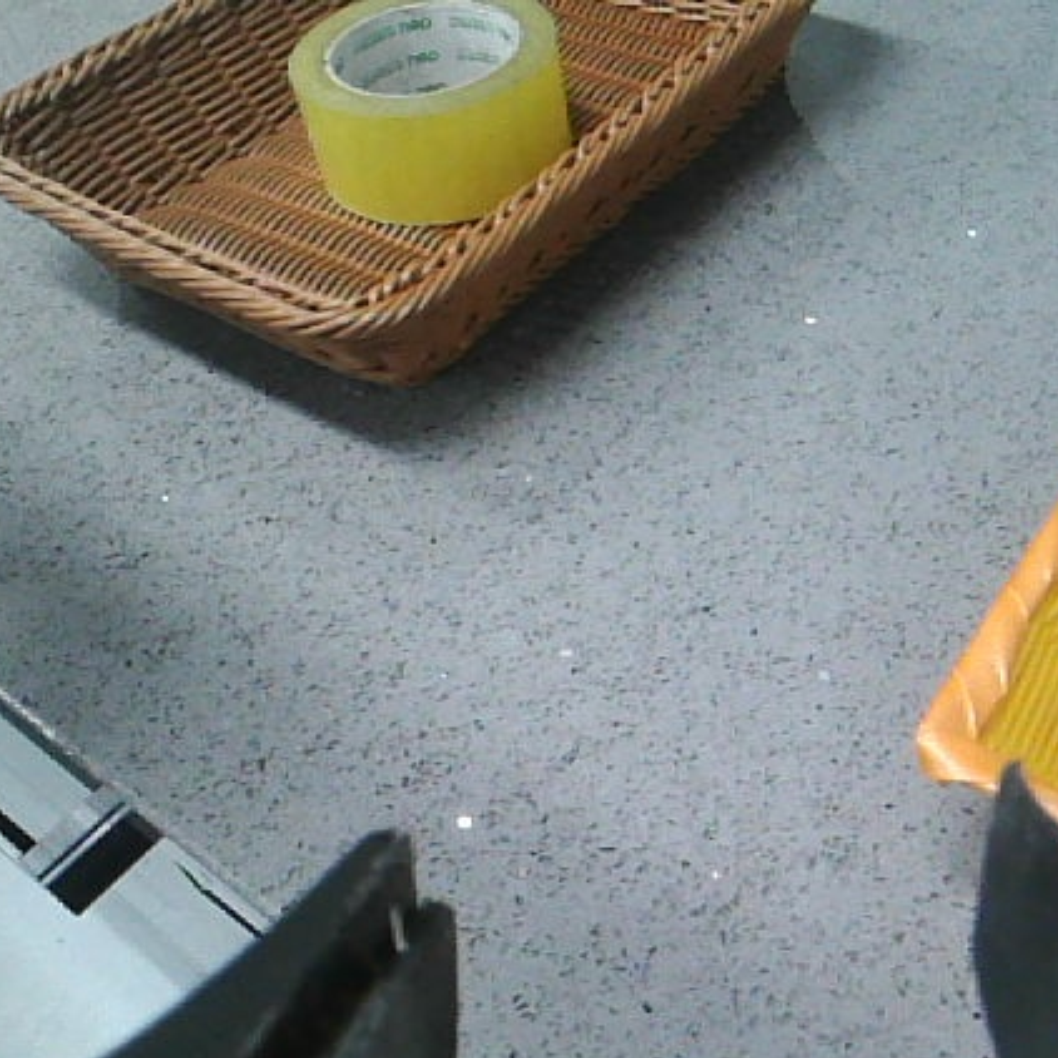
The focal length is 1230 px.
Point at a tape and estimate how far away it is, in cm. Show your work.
Position in the image: (429, 99)
Edge pixels: (302, 111), (565, 111)
Size in the image = 565 - 302 = 263 px
True size ~ 10.5 cm
Depth = focal length * true size / size in the image = 1230 * 10.5 / 263 = 49.1 cm
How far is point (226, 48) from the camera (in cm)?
56.3
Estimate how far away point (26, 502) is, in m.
0.448
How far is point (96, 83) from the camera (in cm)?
52.3
